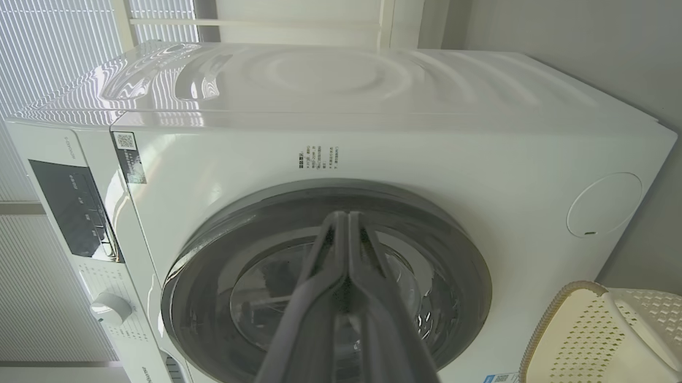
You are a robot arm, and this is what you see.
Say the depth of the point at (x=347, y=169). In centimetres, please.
43.7
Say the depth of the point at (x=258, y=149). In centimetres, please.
41.3
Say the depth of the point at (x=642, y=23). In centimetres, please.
53.1
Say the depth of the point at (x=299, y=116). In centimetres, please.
43.6
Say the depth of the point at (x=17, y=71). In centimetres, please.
134.8
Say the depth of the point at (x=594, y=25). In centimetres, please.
62.8
